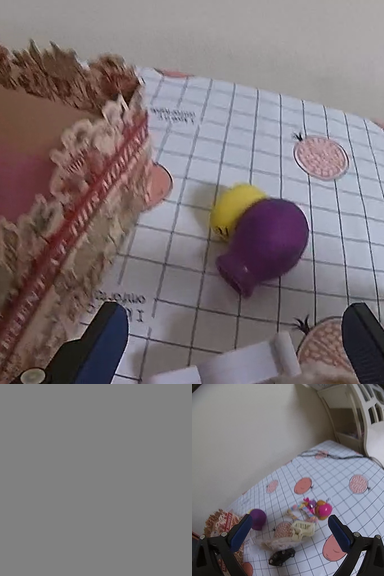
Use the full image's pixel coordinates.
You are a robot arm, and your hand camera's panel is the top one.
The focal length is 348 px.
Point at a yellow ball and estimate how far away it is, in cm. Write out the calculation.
Pixel: (234, 203)
Endpoints: (211, 228), (253, 185)
Size in pixels = sqrt((253 - 211)**2 + (228 - 185)**2) = 60 px
True size ~ 4.4 cm
Distance from the camera = focal length * true size / size in pixels = 348 * 4.4 / 60 = 25.5 cm
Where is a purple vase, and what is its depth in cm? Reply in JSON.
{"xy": [264, 243], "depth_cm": 22.4}
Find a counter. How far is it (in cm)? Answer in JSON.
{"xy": [346, 234], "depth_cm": 30.4}
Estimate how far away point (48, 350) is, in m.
0.17
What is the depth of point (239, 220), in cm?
24.1
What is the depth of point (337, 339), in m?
0.24
